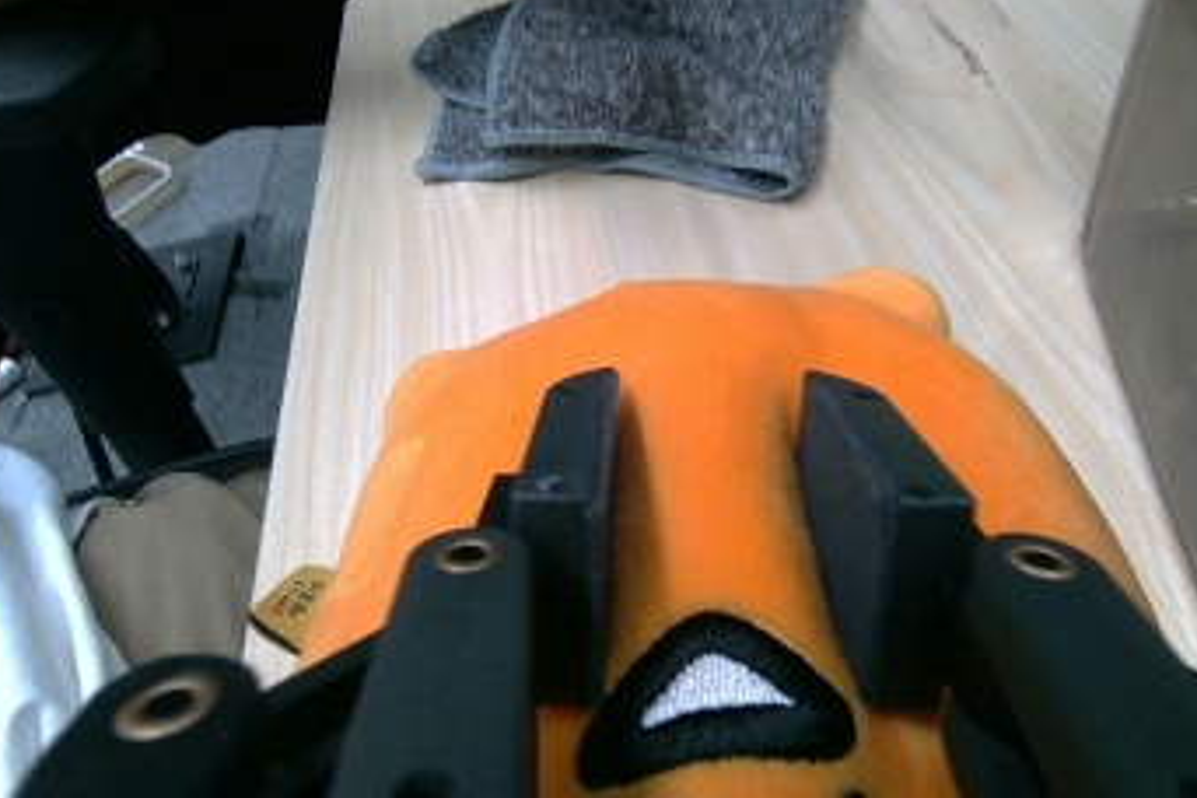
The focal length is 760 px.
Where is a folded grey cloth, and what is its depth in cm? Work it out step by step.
Pixel: (663, 64)
Edges: (421, 80), (827, 80)
Apparent span = 827 - 421 = 406 px
Actual span ≈ 15.3 cm
Depth = focal length * actual span / apparent span = 760 * 15.3 / 406 = 28.6 cm
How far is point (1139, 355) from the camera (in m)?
0.189
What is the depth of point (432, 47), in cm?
29.9
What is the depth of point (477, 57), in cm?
29.9
